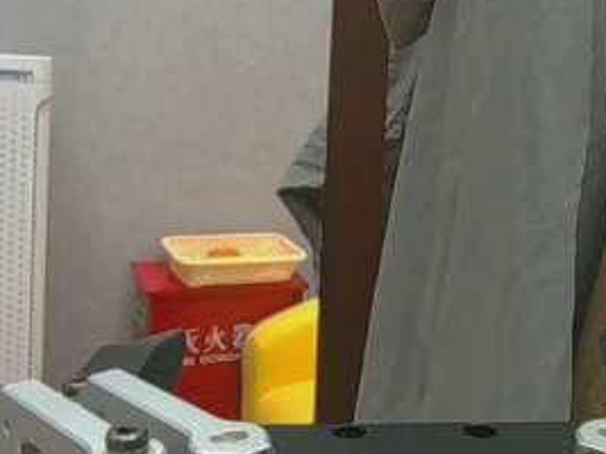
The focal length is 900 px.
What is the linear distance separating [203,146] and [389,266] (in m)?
1.650

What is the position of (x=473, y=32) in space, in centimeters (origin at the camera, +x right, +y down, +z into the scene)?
(7.4, -8.4, 37.9)

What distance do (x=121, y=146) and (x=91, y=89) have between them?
0.140 meters

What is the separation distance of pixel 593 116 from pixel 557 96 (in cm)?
4.5

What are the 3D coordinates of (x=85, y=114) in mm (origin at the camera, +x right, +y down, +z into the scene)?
(-473, -247, 1955)

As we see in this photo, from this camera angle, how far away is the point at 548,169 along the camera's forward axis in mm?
342

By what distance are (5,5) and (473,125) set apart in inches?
66.37

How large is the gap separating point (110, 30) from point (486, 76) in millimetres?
1687

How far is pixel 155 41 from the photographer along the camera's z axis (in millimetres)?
1975

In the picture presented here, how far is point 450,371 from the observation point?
378mm

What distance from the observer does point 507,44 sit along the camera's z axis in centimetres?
35.8

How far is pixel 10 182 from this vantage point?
1570mm

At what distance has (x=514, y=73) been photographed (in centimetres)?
35.4

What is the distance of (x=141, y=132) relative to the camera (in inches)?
78.96

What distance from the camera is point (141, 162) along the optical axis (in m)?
2.018

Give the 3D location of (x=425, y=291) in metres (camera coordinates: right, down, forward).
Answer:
(0.058, 0.030, 0.421)

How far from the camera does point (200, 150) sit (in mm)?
2059
